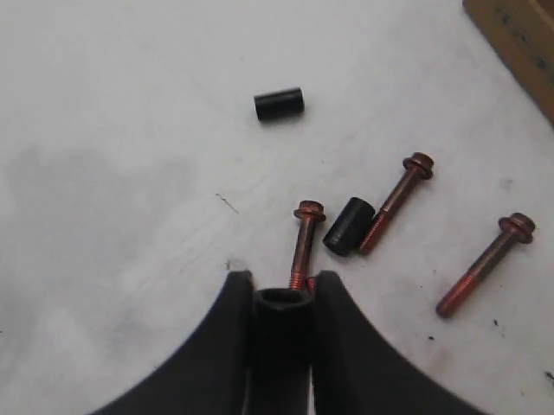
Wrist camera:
What's the z-distance of the loose sleeve at (348, 226) from the camera? roughly 254 mm
If I'm looking through this camera, how far away is the surface at (499, 122)? roughly 286 mm
In this picture, how far from the camera is the surface at (492, 162)? roughly 276 mm
Depth to the surface at (132, 165), please. roughly 302 mm
Can you see whether the surface at (351, 335) or the surface at (497, 56) is farther from the camera? the surface at (497, 56)
